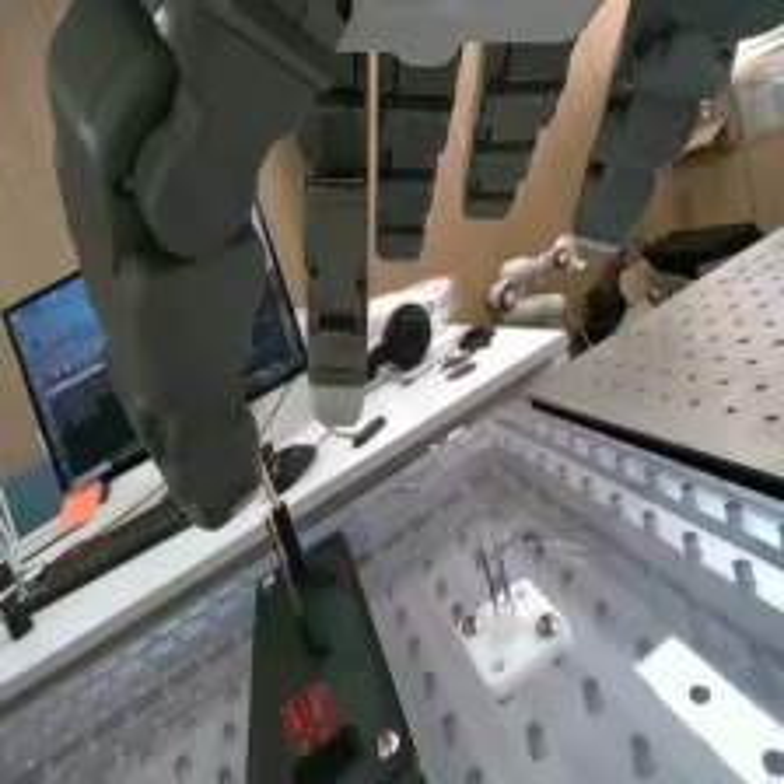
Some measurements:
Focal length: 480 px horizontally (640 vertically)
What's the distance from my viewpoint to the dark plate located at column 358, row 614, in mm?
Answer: 267
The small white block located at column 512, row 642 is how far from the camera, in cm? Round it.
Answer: 20
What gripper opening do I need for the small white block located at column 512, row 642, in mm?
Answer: 39
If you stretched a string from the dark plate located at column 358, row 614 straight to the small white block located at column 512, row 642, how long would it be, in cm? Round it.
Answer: 10
